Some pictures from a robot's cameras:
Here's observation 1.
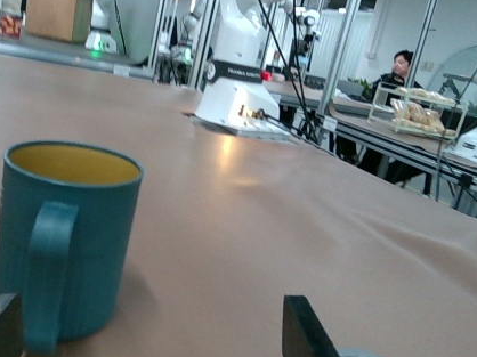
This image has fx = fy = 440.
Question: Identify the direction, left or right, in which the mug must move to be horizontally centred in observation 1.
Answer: right

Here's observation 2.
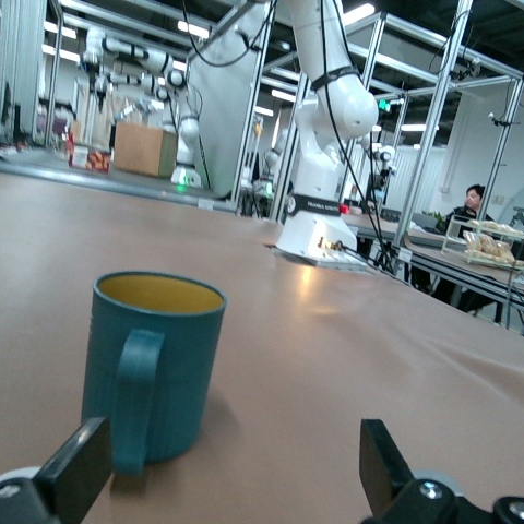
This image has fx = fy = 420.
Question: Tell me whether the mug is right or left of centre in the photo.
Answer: left

